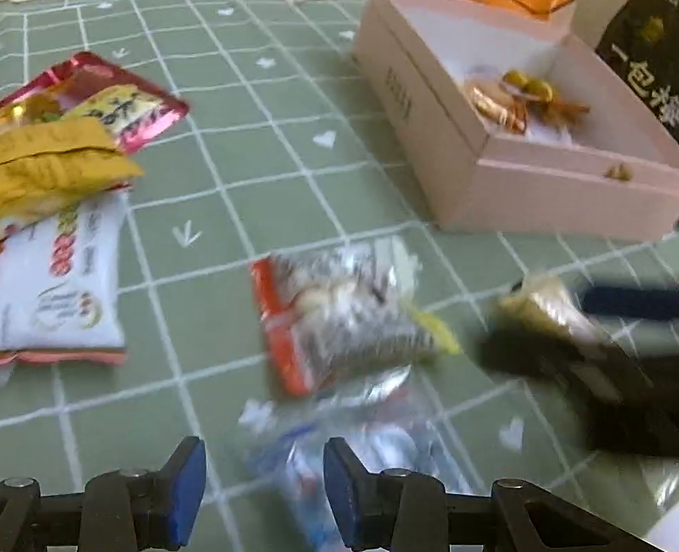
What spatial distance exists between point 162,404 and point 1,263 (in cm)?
9.4

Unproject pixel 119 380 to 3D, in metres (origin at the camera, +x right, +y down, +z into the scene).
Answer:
(-0.087, 0.041, 0.190)

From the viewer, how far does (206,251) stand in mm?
240

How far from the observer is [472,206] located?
273 mm

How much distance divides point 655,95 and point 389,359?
15.17 inches

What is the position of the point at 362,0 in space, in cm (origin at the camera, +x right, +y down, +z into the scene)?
(3.3, -28.9, 49.5)

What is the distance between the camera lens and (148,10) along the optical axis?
1.291 ft

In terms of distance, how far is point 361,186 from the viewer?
0.964 feet

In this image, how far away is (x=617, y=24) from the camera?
0.426 meters

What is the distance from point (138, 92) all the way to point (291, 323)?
0.186 metres

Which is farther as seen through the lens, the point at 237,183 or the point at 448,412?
the point at 237,183

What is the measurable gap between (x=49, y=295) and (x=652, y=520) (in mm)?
297

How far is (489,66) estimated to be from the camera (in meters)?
0.423

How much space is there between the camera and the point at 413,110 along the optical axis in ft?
1.002

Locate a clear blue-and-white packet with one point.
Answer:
(371, 462)

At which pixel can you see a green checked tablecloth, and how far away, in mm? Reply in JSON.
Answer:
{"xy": [190, 156], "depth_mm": 280}

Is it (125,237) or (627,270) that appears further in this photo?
(627,270)

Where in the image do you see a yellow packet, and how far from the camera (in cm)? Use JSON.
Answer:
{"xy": [29, 181], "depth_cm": 19.5}

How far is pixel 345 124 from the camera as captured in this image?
0.330m

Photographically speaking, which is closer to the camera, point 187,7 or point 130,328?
point 130,328
